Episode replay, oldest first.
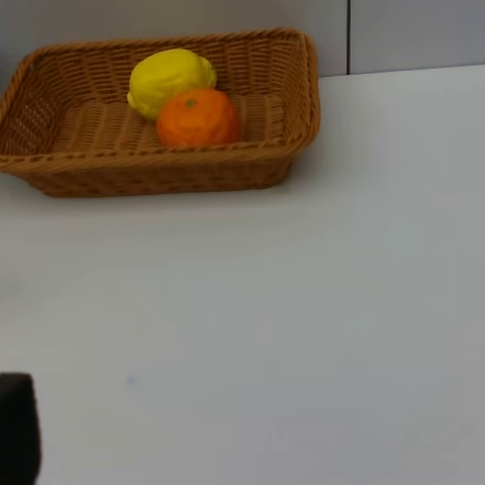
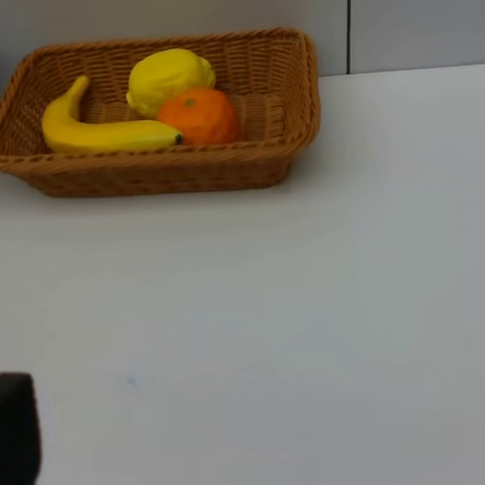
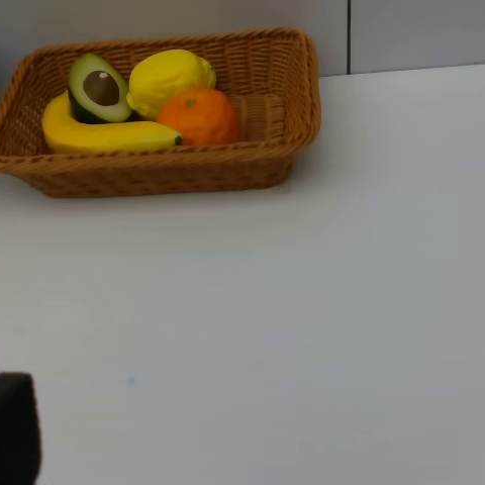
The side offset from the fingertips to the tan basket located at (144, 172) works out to 10.6 cm to the left.
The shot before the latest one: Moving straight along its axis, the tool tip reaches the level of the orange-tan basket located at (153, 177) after 42.0 cm.
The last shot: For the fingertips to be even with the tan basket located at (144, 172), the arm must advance 41.3 cm.
